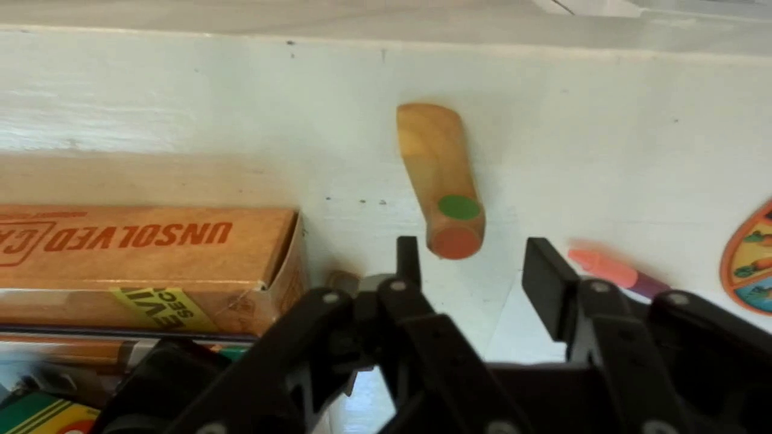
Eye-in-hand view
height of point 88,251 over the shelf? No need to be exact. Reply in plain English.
Relative to the shelf, the height of point 88,251 is 4 cm.
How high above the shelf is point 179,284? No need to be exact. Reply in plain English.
Point 179,284 is 5 cm above the shelf.
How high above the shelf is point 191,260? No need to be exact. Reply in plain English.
Relative to the shelf, the height of point 191,260 is 4 cm.
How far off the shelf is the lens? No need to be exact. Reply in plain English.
The camera is 17 cm above the shelf.
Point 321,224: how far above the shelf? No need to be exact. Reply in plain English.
Point 321,224 is 0 cm above the shelf.
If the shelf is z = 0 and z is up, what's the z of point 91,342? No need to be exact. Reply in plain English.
Measured up from the shelf, point 91,342 is at 6 cm.
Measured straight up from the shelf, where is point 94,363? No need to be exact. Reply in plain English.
Relative to the shelf, the height of point 94,363 is 6 cm.
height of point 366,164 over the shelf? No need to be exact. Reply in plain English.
Relative to the shelf, the height of point 366,164 is 0 cm.
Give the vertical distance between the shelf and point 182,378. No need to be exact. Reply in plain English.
Measured up from the shelf, point 182,378 is at 7 cm.
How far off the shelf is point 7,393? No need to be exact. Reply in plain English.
Point 7,393 is 6 cm above the shelf.
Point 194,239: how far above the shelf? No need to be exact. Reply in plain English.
Measured up from the shelf, point 194,239 is at 3 cm.
